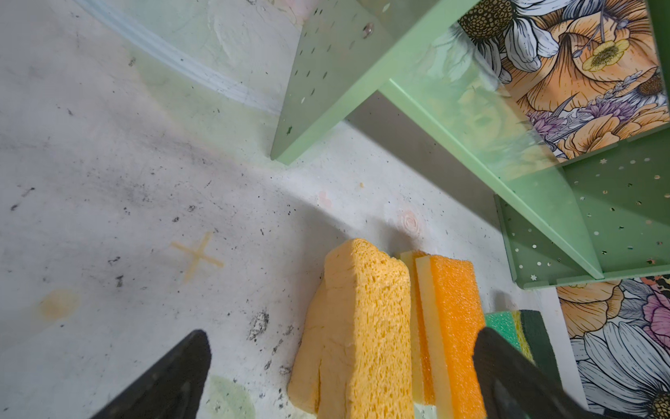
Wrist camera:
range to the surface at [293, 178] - 25 centimeters
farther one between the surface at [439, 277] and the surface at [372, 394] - The surface at [439, 277]
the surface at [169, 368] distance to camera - 8 centimeters
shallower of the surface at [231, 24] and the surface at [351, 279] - The surface at [351, 279]
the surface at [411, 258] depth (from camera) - 26 centimeters
